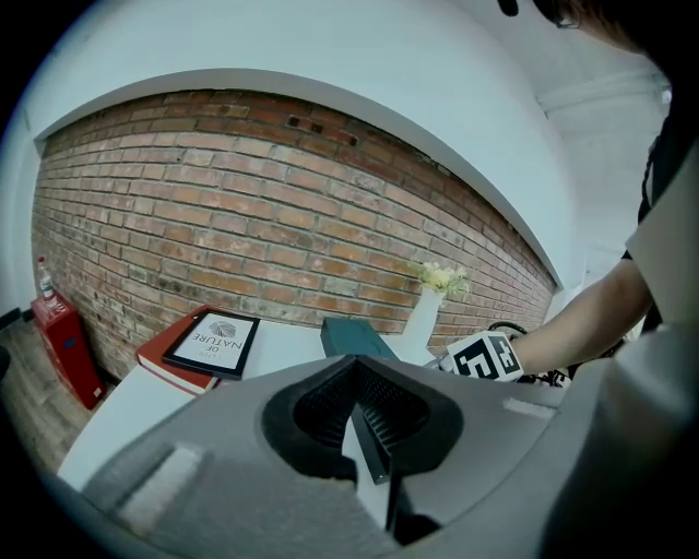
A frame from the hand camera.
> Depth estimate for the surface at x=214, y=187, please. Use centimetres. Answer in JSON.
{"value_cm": 36.7}
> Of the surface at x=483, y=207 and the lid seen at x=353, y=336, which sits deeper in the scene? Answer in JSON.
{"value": "surface at x=483, y=207"}
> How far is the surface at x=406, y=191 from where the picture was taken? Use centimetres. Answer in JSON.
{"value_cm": 52.8}
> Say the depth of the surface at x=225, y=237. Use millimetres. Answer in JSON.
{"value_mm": 410}
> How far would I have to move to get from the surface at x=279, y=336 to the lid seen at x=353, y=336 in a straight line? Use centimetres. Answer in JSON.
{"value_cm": 21.6}
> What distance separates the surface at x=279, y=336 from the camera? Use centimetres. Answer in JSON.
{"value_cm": 43.9}
